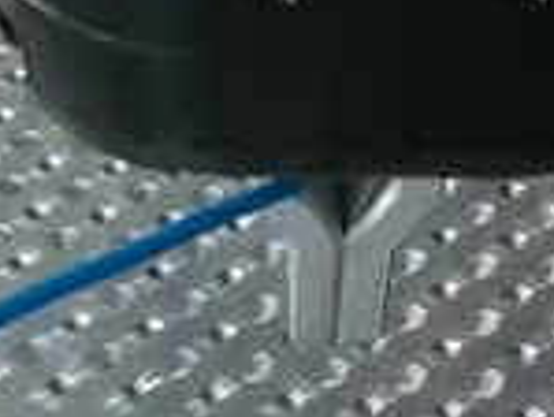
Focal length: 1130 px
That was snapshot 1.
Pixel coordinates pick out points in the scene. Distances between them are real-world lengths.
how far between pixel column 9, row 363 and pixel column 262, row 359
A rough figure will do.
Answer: ~7 cm
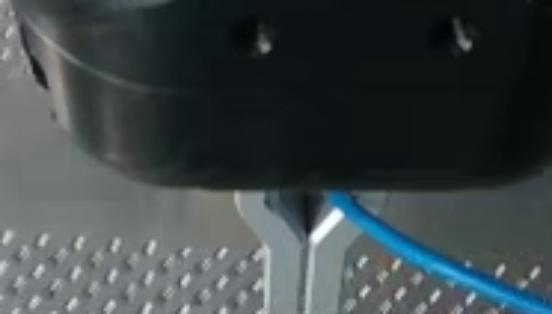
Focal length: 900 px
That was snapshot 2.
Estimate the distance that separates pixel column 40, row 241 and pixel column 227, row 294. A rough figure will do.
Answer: ~11 cm
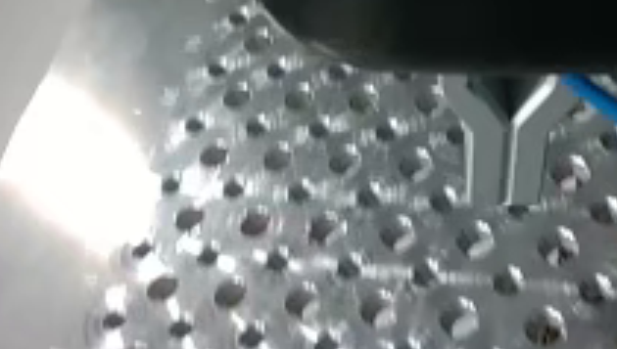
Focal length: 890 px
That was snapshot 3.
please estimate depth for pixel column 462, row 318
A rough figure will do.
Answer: ~20 cm
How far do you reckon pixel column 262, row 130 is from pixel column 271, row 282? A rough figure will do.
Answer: ~5 cm
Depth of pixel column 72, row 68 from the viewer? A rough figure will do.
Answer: ~30 cm
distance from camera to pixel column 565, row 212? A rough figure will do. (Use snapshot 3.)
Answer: ~21 cm
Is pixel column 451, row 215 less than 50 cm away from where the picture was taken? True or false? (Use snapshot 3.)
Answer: true
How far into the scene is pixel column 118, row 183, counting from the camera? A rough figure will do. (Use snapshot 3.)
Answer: ~26 cm
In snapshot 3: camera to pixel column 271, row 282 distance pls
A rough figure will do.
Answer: ~23 cm
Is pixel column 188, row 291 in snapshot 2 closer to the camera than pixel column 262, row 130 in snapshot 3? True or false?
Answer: false
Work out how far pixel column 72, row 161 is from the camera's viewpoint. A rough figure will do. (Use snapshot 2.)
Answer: ~53 cm
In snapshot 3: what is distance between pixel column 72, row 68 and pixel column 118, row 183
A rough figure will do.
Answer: ~5 cm
